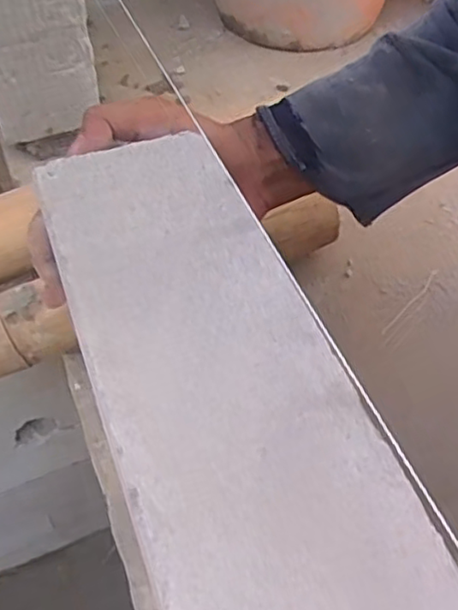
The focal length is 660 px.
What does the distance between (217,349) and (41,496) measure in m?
1.923

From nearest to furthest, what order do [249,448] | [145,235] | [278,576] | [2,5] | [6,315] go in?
[278,576] < [249,448] < [145,235] < [6,315] < [2,5]

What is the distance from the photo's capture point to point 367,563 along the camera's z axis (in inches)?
9.17

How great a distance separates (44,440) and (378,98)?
164.2cm

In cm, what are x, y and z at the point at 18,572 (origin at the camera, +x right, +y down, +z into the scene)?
(-70.6, 89.6, 234.1)

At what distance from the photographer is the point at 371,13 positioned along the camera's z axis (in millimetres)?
772

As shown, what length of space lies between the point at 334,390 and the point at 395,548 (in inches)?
2.57

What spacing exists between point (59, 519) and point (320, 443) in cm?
216.3

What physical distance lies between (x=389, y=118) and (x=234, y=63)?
0.410 metres

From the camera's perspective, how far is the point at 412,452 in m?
0.484

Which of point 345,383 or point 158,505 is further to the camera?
point 345,383

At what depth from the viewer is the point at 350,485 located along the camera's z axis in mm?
250

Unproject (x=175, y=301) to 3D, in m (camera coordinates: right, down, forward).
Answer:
(-0.024, -0.002, 0.305)

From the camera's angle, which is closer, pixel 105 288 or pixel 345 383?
pixel 345 383

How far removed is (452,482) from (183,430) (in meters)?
0.277

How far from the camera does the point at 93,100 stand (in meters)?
0.646

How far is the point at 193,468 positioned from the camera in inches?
10.04

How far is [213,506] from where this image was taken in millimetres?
246

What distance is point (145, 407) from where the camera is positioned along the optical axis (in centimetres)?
27.0

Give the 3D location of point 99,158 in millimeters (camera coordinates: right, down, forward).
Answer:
(-71, -81, 362)

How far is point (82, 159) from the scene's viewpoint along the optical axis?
1.189ft

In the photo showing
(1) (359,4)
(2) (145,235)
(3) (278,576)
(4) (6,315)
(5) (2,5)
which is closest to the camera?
(3) (278,576)
